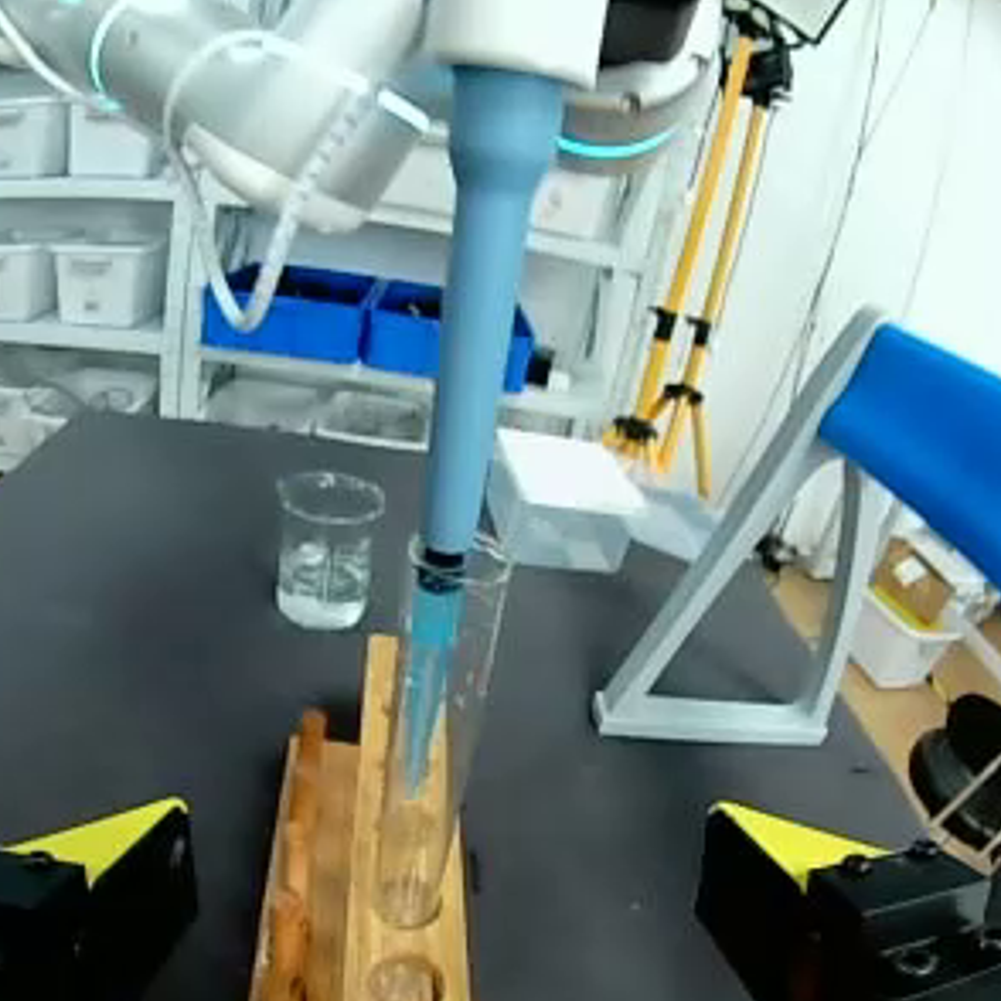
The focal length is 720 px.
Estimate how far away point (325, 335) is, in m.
1.710
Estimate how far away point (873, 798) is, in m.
0.391
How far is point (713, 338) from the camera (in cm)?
230.9
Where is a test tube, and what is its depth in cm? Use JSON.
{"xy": [457, 590], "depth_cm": 13.3}
